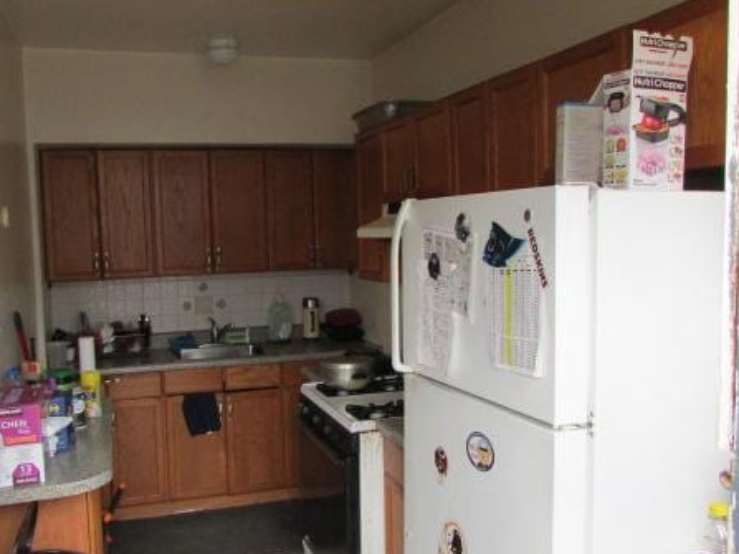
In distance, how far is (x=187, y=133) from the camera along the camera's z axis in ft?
13.3

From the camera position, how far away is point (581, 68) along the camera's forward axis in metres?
2.06

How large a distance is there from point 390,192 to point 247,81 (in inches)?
54.3

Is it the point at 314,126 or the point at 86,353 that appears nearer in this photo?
the point at 86,353

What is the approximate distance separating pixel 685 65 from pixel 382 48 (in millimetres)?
2721

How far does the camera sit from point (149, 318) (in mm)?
4366

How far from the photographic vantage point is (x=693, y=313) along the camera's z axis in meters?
1.49

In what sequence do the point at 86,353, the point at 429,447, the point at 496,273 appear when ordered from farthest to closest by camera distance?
the point at 86,353 > the point at 429,447 > the point at 496,273

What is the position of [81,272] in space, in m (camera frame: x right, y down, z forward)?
(-1.66, -0.03, 4.02)

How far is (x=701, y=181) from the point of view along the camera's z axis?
183cm

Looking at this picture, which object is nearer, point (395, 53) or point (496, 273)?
point (496, 273)

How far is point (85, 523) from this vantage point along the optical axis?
224 centimetres

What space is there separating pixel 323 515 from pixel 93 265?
2.09 m

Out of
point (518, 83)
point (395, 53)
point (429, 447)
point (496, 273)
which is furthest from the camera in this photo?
point (395, 53)

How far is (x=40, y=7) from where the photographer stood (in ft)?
10.3

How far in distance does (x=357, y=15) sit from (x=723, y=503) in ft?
9.00

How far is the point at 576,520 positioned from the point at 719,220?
2.27 ft

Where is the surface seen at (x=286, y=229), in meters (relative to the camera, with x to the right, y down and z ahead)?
(-0.52, -0.30, 4.39)

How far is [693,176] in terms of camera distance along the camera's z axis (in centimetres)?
185

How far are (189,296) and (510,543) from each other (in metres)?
3.27

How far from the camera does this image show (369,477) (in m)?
2.52

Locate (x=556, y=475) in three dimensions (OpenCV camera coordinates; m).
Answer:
(0.37, 0.39, 1.41)

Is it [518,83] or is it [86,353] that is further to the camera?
[86,353]
